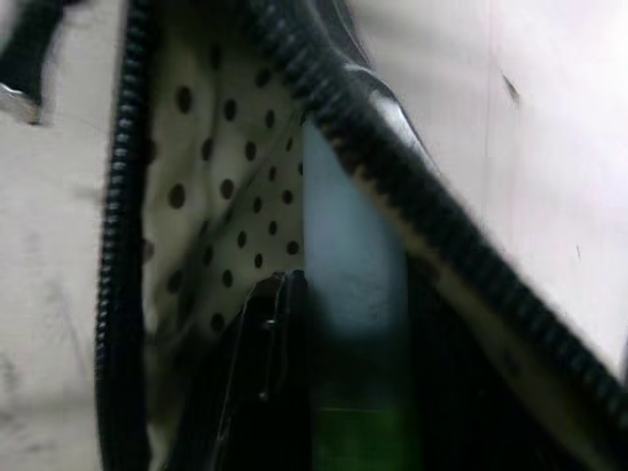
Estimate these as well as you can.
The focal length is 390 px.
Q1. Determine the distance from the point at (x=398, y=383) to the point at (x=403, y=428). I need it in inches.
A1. Approximately 0.3 inches.

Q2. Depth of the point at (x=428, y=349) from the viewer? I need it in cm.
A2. The depth is 7.0 centimeters.

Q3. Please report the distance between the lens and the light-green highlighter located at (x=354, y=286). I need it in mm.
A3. 77 millimeters, roughly.

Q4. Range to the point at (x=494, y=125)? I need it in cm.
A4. The camera is 18.4 centimeters from the point at (x=494, y=125).

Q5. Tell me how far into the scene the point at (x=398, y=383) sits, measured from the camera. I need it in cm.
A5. Estimated at 7.1 centimeters.

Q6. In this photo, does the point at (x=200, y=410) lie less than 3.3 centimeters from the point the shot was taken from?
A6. Nope

